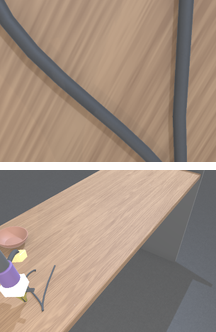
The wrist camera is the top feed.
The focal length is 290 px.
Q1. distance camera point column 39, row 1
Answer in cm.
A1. 10.6 cm

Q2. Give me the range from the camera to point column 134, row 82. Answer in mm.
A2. 122 mm

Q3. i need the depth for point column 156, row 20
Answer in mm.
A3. 121 mm

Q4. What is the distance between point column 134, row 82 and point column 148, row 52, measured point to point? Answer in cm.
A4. 1.4 cm

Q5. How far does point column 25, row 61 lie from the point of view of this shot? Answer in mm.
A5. 107 mm

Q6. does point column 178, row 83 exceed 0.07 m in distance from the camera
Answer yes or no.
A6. yes

